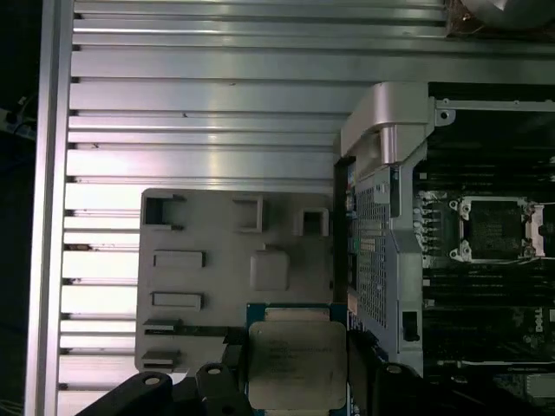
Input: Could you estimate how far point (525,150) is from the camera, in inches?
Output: 15.0 in
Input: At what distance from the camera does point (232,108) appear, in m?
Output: 0.405 m
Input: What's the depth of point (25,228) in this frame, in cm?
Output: 119.4 cm
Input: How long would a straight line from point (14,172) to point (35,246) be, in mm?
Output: 1049 mm
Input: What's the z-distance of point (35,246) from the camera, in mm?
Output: 392 mm
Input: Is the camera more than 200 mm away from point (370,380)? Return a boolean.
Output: False
